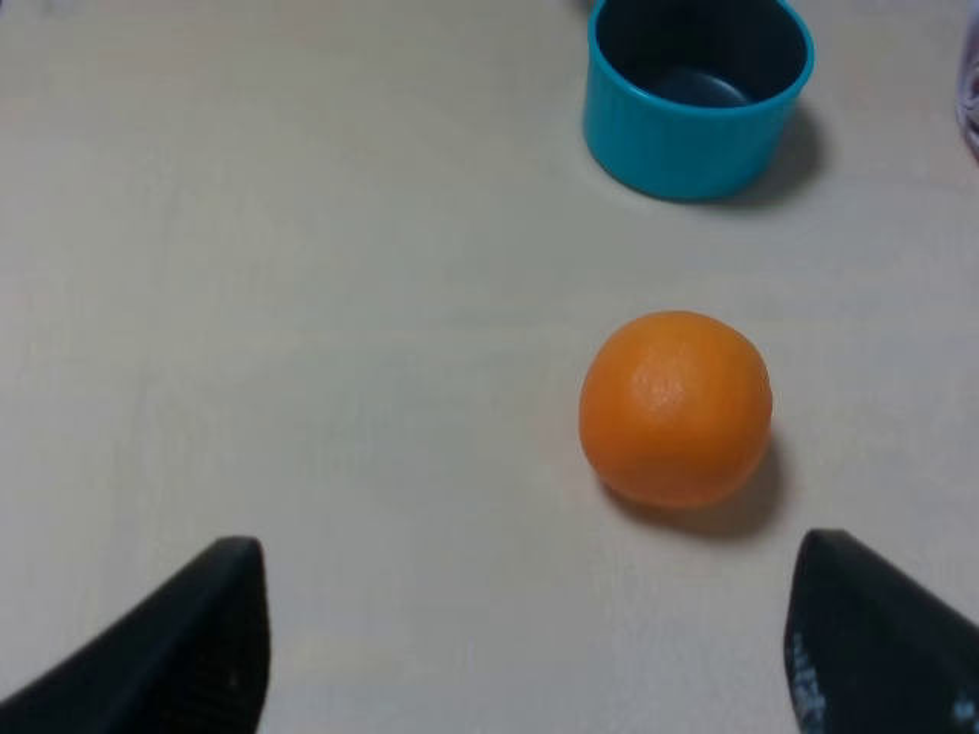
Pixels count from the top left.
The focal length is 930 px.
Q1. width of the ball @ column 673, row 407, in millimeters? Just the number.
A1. 74

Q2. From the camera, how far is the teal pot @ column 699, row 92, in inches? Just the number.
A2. 19.8

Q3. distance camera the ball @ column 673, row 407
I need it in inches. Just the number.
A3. 13.6

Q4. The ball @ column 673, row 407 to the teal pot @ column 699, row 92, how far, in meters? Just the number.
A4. 0.231

